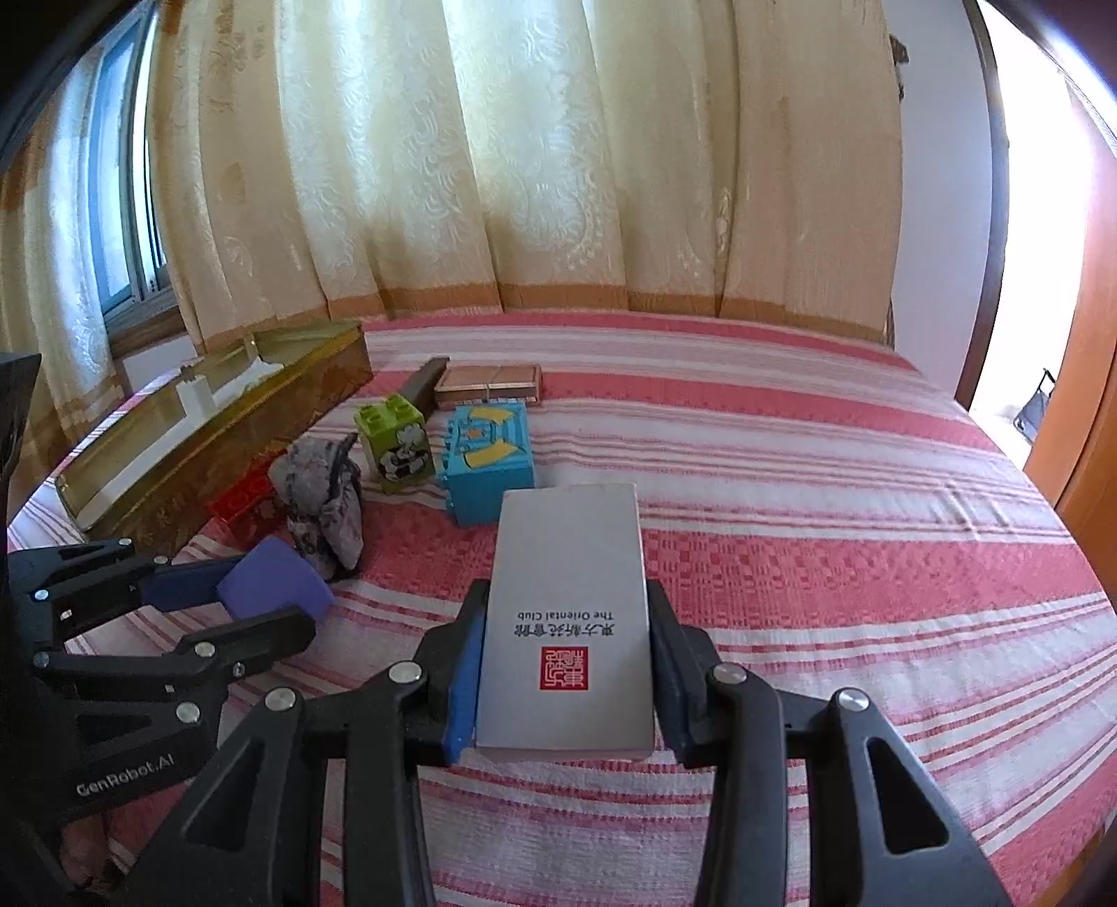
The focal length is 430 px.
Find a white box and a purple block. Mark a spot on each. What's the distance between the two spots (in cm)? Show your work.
White box: pixel (567, 647), depth ≈ 9.4 cm
Purple block: pixel (273, 578), depth ≈ 13.1 cm
Gap across the image ≈ 11.0 cm
Depth gap = 13.1 − 9.4 = 3.7 cm
Distance = √(gap across the image² + depth gap²) = √(11.0² + 3.7²) = 11.6 cm
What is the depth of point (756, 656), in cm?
13.8
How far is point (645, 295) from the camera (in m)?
0.464
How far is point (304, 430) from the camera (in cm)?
27.7
